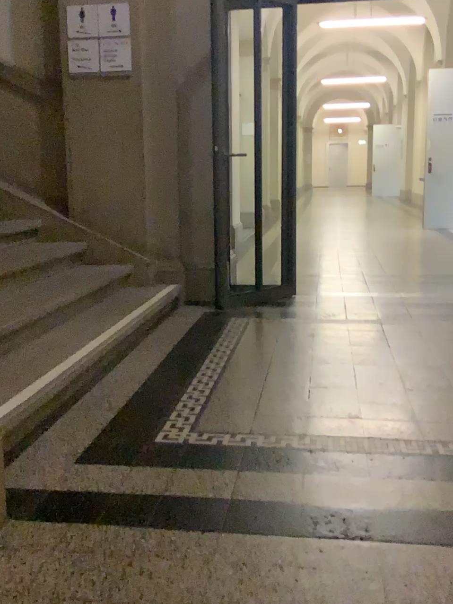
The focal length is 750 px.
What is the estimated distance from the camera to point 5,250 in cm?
431

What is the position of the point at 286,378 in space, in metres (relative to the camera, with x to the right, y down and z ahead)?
(0.26, 0.34, 3.36)

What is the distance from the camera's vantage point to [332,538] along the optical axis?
1.91 metres

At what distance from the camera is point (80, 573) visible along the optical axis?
1750 millimetres

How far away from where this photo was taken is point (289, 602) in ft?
5.33

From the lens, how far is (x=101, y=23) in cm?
493

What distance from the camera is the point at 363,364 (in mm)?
3559

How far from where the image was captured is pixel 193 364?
3596mm

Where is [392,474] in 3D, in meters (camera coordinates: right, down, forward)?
(0.50, 0.52, 2.30)

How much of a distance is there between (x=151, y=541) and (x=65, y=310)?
2242 millimetres

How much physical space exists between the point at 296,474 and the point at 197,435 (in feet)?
1.54

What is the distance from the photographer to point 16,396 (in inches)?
103

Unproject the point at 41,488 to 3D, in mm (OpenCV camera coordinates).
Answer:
(-535, 539, 2171)

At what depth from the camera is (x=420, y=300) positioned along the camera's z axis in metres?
4.90
